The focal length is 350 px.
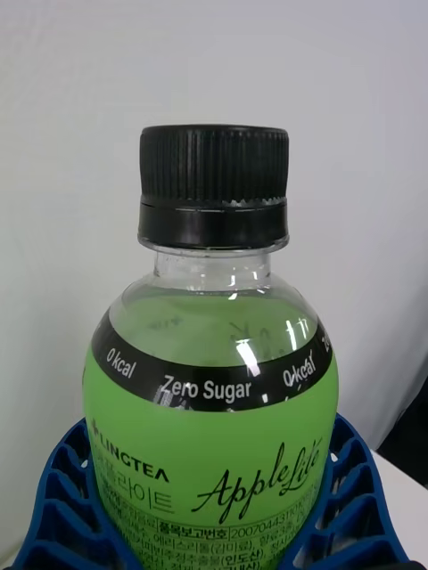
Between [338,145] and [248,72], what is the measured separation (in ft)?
0.369

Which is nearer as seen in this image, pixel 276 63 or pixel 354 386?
pixel 276 63

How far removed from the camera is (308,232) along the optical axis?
0.318 metres

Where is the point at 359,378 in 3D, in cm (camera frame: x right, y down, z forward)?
(24.4, 15.3, 57.8)

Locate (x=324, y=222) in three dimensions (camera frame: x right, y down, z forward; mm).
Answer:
(103, -60, 325)

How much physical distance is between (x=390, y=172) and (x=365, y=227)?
6.1cm

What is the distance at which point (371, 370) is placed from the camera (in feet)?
1.961

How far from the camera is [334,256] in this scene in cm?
36.0

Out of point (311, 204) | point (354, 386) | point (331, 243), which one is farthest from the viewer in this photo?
point (354, 386)

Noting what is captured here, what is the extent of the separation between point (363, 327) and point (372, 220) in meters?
0.181

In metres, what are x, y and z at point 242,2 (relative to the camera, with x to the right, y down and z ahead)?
(0.017, -0.163, 0.198)

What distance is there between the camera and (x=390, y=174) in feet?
1.197

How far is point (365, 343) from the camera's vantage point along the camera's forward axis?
52.4 cm

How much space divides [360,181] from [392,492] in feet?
1.527

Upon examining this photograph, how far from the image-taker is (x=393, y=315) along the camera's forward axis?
1.804 ft

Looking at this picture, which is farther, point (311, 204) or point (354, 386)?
point (354, 386)

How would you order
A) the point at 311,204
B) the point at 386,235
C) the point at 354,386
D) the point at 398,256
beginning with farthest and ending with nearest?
the point at 354,386
the point at 398,256
the point at 386,235
the point at 311,204

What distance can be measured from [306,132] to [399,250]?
10.32 inches

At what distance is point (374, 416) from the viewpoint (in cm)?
71.3

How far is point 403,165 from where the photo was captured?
376 mm

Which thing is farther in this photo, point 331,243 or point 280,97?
point 331,243

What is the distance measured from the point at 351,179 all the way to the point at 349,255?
8.7 cm

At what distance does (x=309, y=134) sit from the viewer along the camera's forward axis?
268 millimetres
